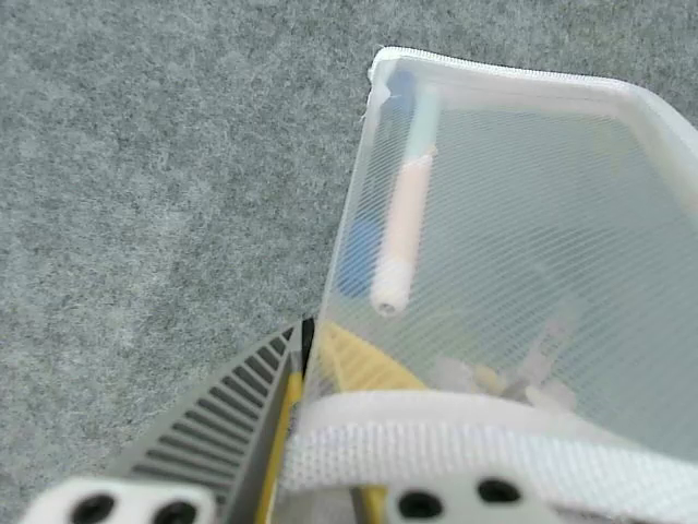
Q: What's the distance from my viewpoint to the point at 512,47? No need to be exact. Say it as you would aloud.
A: nine inches
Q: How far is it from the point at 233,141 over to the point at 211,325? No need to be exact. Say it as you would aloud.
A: four inches
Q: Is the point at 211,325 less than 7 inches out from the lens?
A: no
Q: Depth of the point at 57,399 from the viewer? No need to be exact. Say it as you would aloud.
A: nine inches
